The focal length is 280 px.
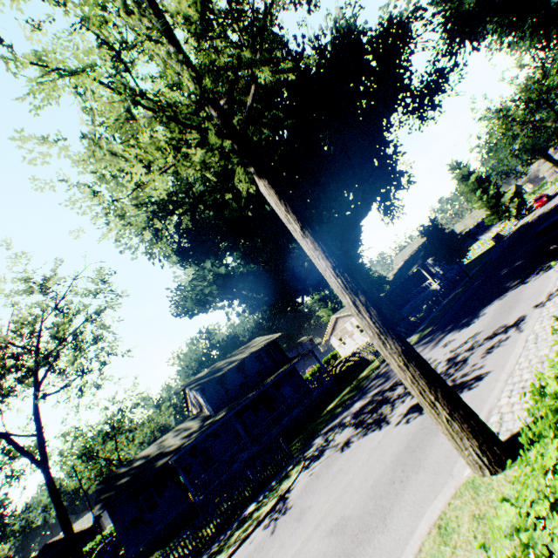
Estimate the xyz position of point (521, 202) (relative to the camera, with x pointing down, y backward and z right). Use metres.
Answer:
(-13.00, -47.53, 41.37)

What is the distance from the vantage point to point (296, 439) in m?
20.6

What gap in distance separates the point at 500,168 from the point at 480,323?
86731mm

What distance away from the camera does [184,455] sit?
2456 centimetres

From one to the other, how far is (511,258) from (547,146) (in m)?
68.7

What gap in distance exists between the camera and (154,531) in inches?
845

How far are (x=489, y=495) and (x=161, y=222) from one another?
21956 mm

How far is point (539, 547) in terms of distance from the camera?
174cm

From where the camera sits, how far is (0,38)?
5250 mm

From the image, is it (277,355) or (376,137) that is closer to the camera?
(376,137)

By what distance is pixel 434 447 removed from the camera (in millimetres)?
7891

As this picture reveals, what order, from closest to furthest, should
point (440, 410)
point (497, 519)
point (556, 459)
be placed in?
1. point (497, 519)
2. point (556, 459)
3. point (440, 410)

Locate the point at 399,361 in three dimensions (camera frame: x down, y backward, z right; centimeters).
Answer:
(188, -636, 275)

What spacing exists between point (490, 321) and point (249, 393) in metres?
19.6

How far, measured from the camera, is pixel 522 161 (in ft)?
241

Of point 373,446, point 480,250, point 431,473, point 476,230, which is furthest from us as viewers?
point 476,230

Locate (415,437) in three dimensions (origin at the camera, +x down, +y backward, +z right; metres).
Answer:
(5.17, -9.12, 4.46)

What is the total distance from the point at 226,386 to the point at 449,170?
179ft

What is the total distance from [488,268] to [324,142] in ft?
68.7

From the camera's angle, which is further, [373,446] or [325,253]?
[373,446]

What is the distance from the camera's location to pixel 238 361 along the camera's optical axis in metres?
29.7

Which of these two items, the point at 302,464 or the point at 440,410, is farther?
the point at 302,464

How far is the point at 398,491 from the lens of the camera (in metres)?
7.30
